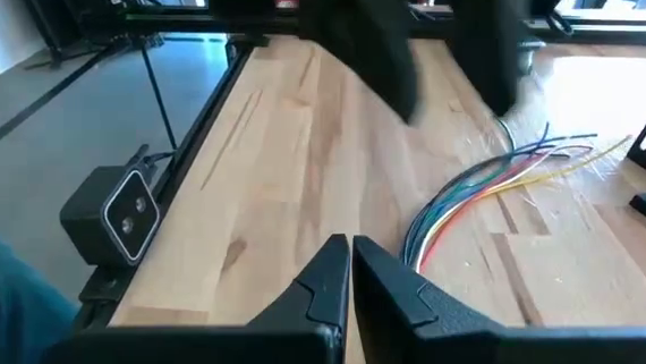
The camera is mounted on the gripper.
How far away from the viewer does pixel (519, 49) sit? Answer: 13.2 centimetres
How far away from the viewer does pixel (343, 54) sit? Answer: 14.4 centimetres
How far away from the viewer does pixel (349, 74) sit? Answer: 45.4 centimetres
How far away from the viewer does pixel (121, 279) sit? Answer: 21.5 centimetres
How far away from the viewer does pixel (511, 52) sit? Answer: 13.0 centimetres
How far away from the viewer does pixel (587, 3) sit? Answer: 217.4 centimetres
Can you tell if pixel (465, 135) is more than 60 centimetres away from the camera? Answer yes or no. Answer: no
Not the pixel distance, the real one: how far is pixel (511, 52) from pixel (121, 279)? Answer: 22.9 centimetres
